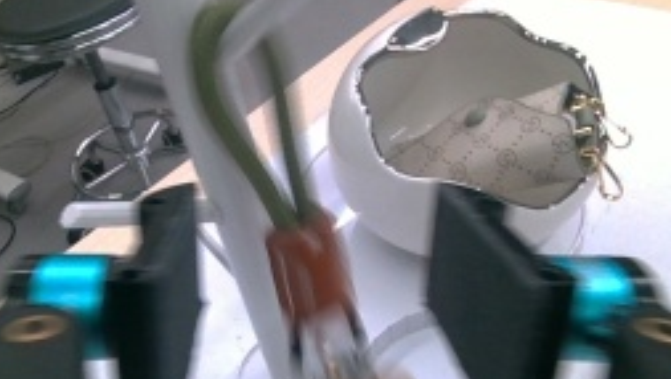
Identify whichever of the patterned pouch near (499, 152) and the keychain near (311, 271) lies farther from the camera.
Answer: the patterned pouch
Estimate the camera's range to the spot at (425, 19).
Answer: 29.6 cm
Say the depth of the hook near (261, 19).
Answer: 12.9 cm
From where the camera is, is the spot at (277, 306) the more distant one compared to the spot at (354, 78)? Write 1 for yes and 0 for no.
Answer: 0
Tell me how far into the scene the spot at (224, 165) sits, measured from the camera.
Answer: 17.7 cm
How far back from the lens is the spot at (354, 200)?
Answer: 28.7 cm
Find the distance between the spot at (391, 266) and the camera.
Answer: 31.5 cm
